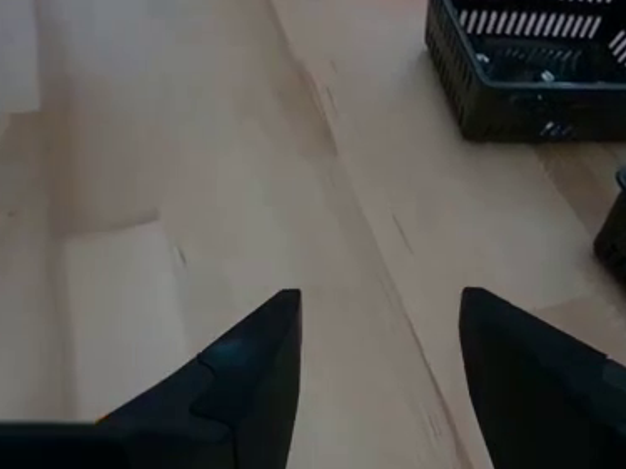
- Distance and direction, both horizontal and vertical, from the gripper's aim to the black basket at 576,55?
A: 152 mm to the right, then 28 mm down B: 152 mm to the left, then 28 mm down C: 152 mm to the left, then 28 mm up D: 152 mm to the right, then 28 mm up
- D
- How far is the black basket at 576,55 in front of your fingers, counting only the direction they point?
A: 272 mm B: 502 mm C: 926 mm D: 148 mm
- A
